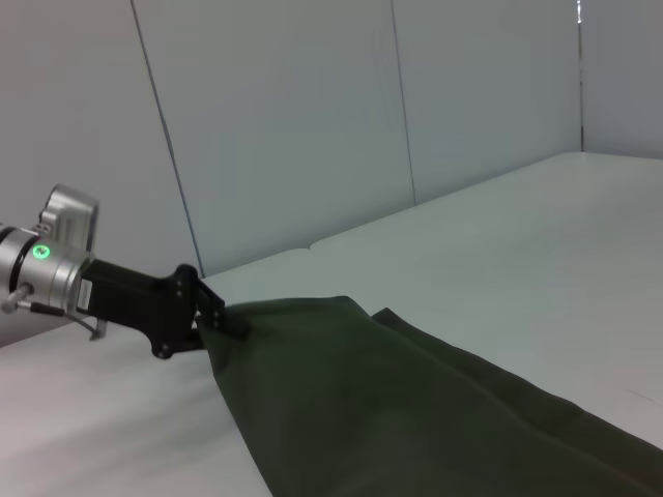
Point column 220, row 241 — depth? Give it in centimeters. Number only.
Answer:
92.7
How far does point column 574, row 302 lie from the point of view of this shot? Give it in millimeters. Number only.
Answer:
631
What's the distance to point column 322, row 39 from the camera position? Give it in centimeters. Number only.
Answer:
91.2
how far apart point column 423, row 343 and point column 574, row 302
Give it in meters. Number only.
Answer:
0.163
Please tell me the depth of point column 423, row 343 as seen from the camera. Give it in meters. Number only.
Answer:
0.596
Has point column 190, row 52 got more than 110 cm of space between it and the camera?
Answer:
no
